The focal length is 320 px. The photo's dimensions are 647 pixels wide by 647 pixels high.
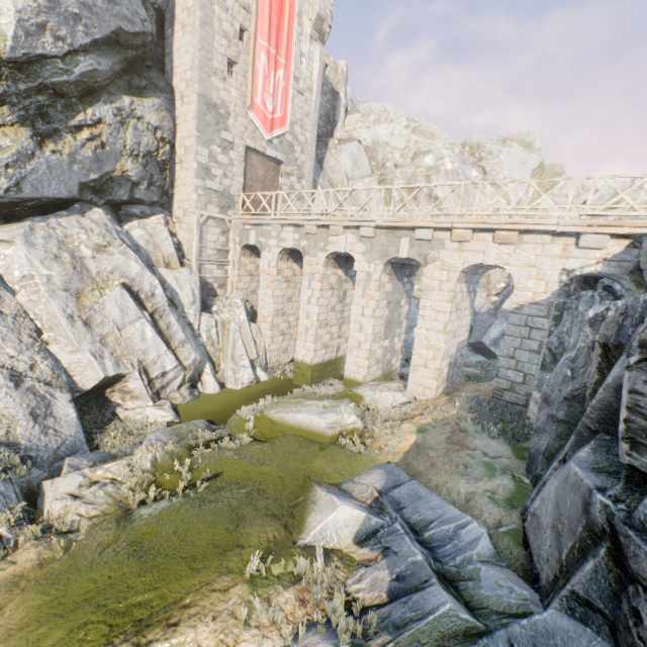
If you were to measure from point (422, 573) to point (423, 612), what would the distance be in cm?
61

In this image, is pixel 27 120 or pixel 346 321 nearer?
pixel 27 120

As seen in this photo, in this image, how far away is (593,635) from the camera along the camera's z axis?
12.3ft

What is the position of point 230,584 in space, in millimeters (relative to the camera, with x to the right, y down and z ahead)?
(-1478, 4175, 5168)

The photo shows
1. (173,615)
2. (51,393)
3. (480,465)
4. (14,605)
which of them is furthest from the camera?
(51,393)

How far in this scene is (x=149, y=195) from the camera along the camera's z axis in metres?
15.8

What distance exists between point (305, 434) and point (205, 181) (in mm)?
13745

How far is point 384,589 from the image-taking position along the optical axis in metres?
5.32

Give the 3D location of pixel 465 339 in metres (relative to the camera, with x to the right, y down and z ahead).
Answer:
(6.57, 0.72, 14.95)

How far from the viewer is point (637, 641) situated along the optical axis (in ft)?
10.8

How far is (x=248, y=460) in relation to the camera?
29.1 ft

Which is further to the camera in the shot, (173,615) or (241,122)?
(241,122)

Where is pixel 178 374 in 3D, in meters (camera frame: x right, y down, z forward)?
(-6.08, 2.14, 13.55)

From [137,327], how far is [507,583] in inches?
518

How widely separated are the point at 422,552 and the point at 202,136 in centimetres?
1850

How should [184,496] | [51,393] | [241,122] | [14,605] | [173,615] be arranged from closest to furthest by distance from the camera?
[173,615] < [14,605] < [184,496] < [51,393] < [241,122]

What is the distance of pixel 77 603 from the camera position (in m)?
5.25

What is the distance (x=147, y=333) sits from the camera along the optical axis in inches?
501

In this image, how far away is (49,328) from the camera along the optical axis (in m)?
10.9

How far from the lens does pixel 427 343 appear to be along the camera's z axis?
1235cm

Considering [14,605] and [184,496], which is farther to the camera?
[184,496]

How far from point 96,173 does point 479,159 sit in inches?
1210

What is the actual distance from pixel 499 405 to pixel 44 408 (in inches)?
573
